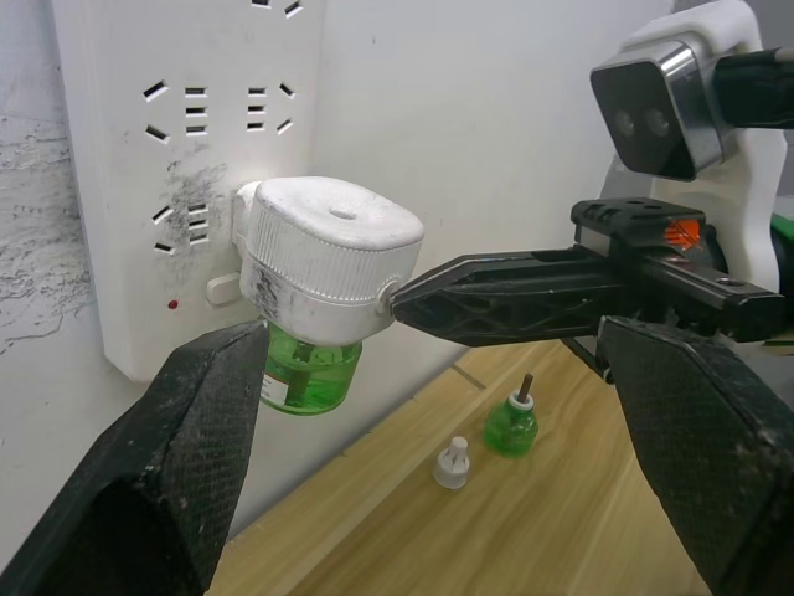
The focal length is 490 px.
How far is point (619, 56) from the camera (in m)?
0.13
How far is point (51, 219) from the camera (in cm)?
16.4
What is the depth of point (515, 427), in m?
0.42
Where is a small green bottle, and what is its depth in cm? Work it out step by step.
Position in the image: (511, 425)
Opposite edges: (489, 416), (535, 416)
Size in the image = 535 − 489 = 46 px
True size ≈ 4.1 cm
Depth = focal length × true size / size in the image = 490 × 4.1 / 46 = 43.7 cm
